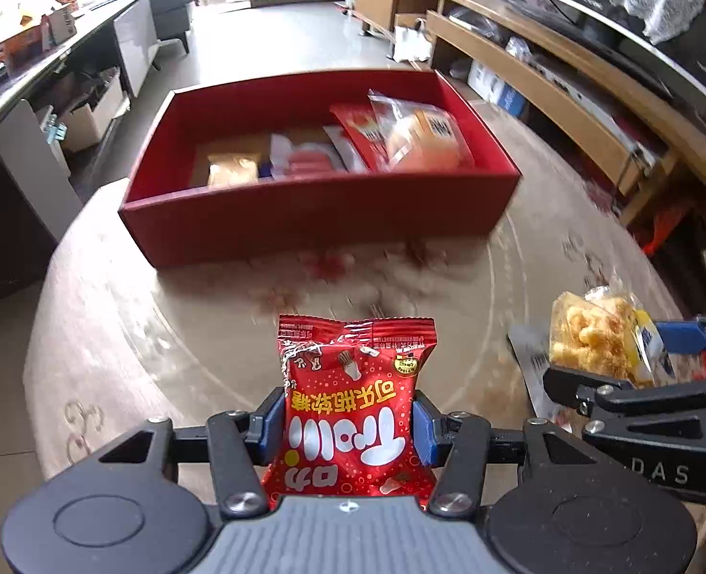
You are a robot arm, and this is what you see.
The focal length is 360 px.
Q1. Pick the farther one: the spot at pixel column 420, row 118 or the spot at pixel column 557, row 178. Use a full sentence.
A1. In this photo, of the spot at pixel column 420, row 118 and the spot at pixel column 557, row 178, the more distant one is the spot at pixel column 557, row 178.

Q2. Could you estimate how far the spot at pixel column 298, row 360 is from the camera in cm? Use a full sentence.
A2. The spot at pixel column 298, row 360 is at a depth of 14.4 centimeters.

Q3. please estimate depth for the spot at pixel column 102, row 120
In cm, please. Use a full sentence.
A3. From the viewpoint of this photo, the spot at pixel column 102, row 120 is 59.7 centimeters away.

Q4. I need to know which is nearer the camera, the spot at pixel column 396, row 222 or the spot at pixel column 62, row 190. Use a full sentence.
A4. Out of the spot at pixel column 396, row 222 and the spot at pixel column 62, row 190, closest to the camera is the spot at pixel column 396, row 222.

